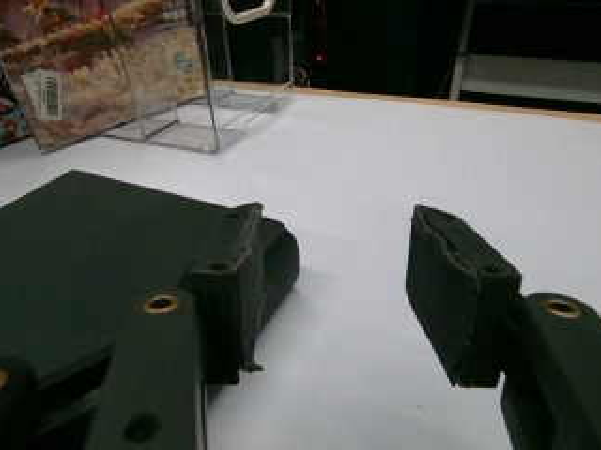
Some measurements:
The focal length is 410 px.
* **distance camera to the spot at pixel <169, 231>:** 19 centimeters
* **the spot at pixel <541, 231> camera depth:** 23 centimeters
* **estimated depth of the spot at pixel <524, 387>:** 7 centimeters
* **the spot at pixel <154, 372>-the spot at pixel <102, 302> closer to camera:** the spot at pixel <154, 372>
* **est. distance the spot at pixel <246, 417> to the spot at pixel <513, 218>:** 19 centimeters
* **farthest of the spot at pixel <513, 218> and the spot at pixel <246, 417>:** the spot at pixel <513, 218>
